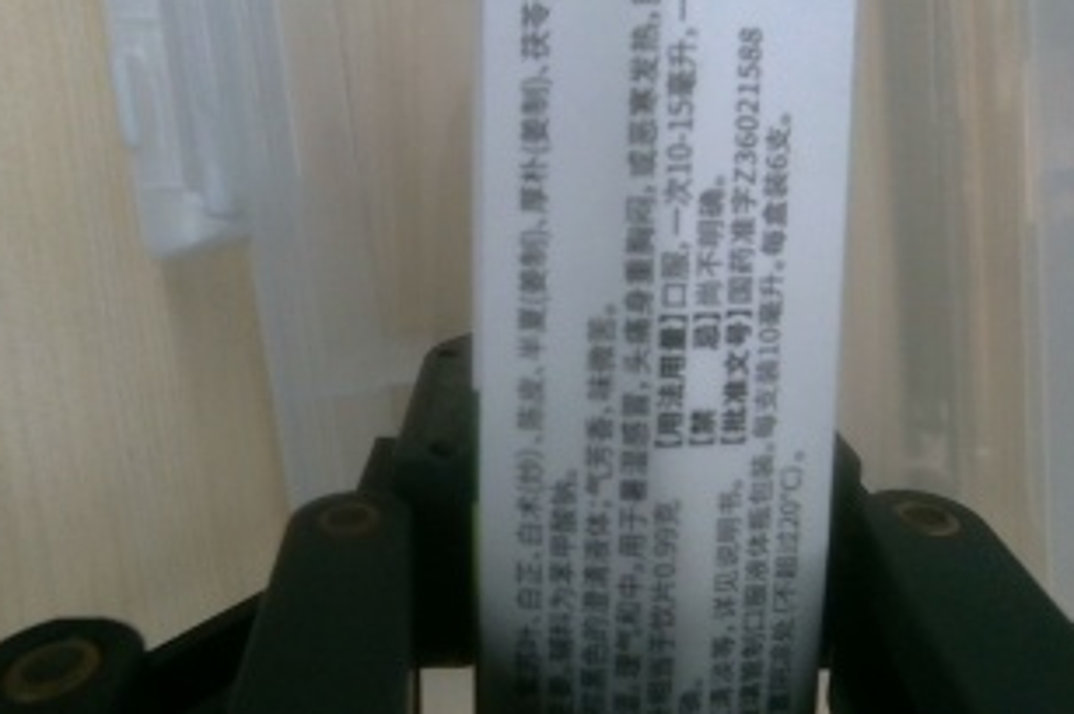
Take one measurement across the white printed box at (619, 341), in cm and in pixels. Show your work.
Physical size: about 3.2 cm
Edges: (473, 339), (837, 346)
Size in pixels = sqrt((837 - 473)^2 + (346 - 339)^2) = 364 px
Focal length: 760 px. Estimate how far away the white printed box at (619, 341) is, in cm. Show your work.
Distance = focal length * physical size / size in pixels = 760 * 3.2 / 364 = 6.7 cm
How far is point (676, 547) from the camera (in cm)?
6.8
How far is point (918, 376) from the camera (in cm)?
24.5
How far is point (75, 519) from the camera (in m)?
0.22
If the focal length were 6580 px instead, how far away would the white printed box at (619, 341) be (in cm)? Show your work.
Distance = focal length * physical size / size in pixels = 6580 * 3.2 / 364 = 57.8 cm
